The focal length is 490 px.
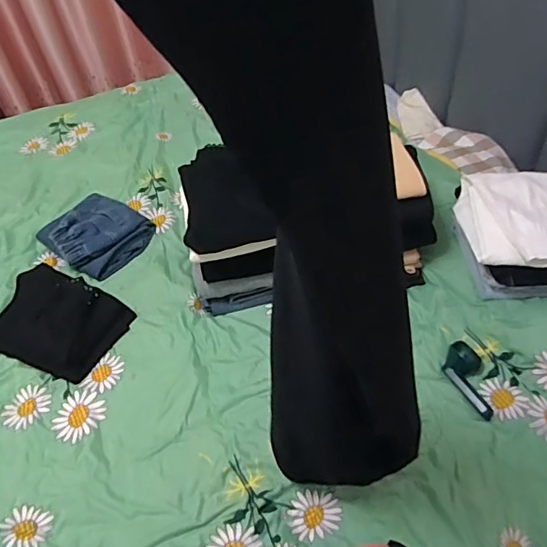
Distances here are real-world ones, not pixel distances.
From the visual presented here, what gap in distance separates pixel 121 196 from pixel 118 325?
448mm

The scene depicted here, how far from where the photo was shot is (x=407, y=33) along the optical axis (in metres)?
1.580

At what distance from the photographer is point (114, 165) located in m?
1.504

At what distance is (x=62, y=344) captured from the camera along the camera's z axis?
3.540 feet

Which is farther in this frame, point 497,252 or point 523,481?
point 497,252

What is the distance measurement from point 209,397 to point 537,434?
2.129 feet

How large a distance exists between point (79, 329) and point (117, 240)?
26.6 cm

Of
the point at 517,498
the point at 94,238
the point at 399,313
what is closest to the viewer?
the point at 399,313

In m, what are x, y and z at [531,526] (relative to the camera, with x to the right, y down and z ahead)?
(0.444, 0.432, 0.854)

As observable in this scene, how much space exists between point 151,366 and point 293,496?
0.397m

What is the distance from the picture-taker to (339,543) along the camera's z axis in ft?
2.746

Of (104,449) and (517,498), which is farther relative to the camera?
(104,449)

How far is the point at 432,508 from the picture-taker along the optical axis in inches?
34.14

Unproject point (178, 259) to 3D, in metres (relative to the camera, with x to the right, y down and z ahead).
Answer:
(-0.240, -0.040, 1.255)

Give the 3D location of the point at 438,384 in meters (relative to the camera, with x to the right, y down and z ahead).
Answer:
(0.350, 0.231, 1.034)

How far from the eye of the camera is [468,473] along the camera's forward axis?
2.951ft

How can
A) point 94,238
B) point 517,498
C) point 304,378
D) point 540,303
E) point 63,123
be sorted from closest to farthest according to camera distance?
1. point 304,378
2. point 517,498
3. point 540,303
4. point 94,238
5. point 63,123

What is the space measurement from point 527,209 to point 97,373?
102.0 cm

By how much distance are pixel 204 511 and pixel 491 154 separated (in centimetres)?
118.3

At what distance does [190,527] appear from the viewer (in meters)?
0.883

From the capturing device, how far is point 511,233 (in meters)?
1.021

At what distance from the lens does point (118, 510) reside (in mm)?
898

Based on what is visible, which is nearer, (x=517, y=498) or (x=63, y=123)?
(x=517, y=498)
